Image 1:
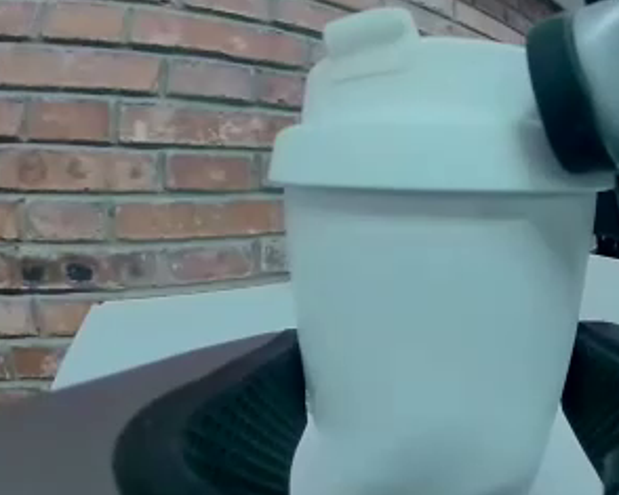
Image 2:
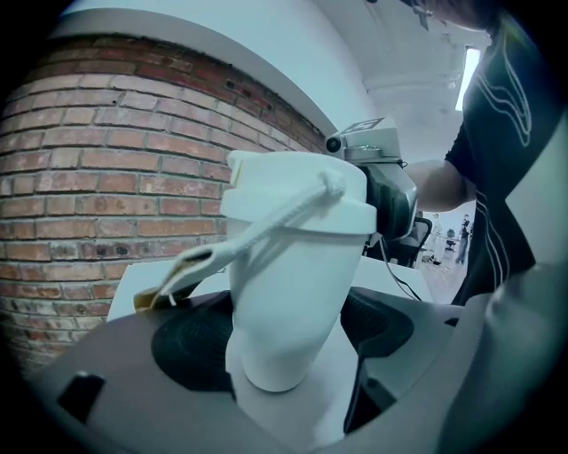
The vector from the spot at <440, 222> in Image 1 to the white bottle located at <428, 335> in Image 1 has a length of 0.9 inches.
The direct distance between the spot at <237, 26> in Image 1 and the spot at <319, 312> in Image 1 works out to 17.5 inches.
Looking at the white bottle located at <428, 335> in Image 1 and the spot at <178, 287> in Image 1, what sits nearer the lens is the white bottle located at <428, 335> in Image 1.
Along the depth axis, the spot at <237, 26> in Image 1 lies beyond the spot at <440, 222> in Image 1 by 13.2 inches.
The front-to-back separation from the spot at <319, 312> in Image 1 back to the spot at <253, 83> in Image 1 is 13.3 inches.
